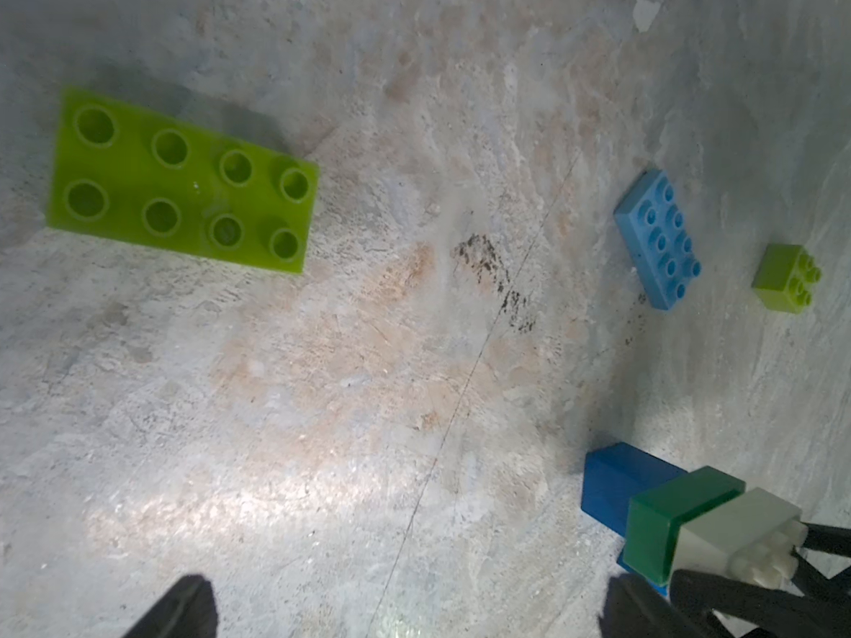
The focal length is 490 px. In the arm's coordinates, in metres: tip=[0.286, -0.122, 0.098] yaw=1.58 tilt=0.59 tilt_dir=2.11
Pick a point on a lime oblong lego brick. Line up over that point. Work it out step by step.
Lime oblong lego brick: at (182, 183)
Where the gripper would land: (282, 425)
Offset right in the image ≈ -0.028 m
Offset up in the image ≈ 0.076 m
Image right, in the arm's axes = (cos(yaw), sin(yaw)) = (cos(1.58), sin(1.58)) = (-0.009, 1.000)
Image up, in the arm's axes = (-sin(yaw), cos(yaw)) = (-1.000, -0.009)
Move = offset right · image right + offset up · image up = -0.028 · (-0.009, 1.000) + 0.076 · (-1.000, -0.009) = (-0.076, -0.029) m
New position = tip + move = (0.286, -0.122) + (-0.076, -0.029) = (0.210, -0.151) m
Length of the move = √((-0.076)² + (-0.029)²) = 0.081 m
Lined up before moving (within 0.02 m)? 0.081 ≥ 0.02, so no
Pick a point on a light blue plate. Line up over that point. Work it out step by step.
Light blue plate: at (657, 238)
Where the gripper would land: (282, 425)
Offset right in the image ≈ 0.186 m
Offset up in the image ≈ 0.058 m
Image right, in the arm's axes = (cos(yaw), sin(yaw)) = (cos(1.58), sin(1.58)) = (-0.009, 1.000)
Image up, in the arm's axes = (-sin(yaw), cos(yaw)) = (-1.000, -0.009)
Move = offset right · image right + offset up · image up = 0.186 · (-0.009, 1.000) + 0.058 · (-1.000, -0.009) = (-0.060, 0.185) m
New position = tip + move = (0.286, -0.122) + (-0.060, 0.185) = (0.226, 0.063) m
Length of the move = √((-0.060)² + 0.185²) = 0.194 m
Lined up before moving (within 0.02 m)? 0.194 ≥ 0.02, so no
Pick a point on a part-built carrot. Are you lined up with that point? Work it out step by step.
Part-built carrot: at (692, 526)
Where the gripper would land: (282, 425)
Offset right in the image ≈ 0.153 m
Offset up in the image ≈ -0.052 m
Image right, in the arm's axes = (cos(yaw), sin(yaw)) = (cos(1.58), sin(1.58)) = (-0.009, 1.000)
Image up, in the arm's axes = (-sin(yaw), cos(yaw)) = (-1.000, -0.009)
Move = offset right · image right + offset up · image up = 0.153 · (-0.009, 1.000) + (-0.052) · (-1.000, -0.009) = (0.051, 0.153) m
New position = tip + move = (0.286, -0.122) + (0.051, 0.153) = (0.337, 0.031) m
Length of the move = √(0.051² + 0.153²) = 0.161 m
Lined up (within 0.02 m)? 0.161 ≥ 0.02, so no
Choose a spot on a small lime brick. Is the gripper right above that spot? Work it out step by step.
Small lime brick: at (785, 269)
Where the gripper would land: (282, 425)
Offset right in the image ≈ 0.319 m
Offset up in the image ≈ 0.037 m
Image right, in the arm's axes = (cos(yaw), sin(yaw)) = (cos(1.58), sin(1.58)) = (-0.009, 1.000)
Image up, in the arm's axes = (-sin(yaw), cos(yaw)) = (-1.000, -0.009)
Move = offset right · image right + offset up · image up = 0.319 · (-0.009, 1.000) + 0.037 · (-1.000, -0.009) = (-0.040, 0.319) m
New position = tip + move = (0.286, -0.122) + (-0.040, 0.319) = (0.246, 0.197) m
Length of the move = √((-0.040)² + 0.319²) = 0.321 m
Lined up (within 0.02 m)? 0.321 ≥ 0.02, so no
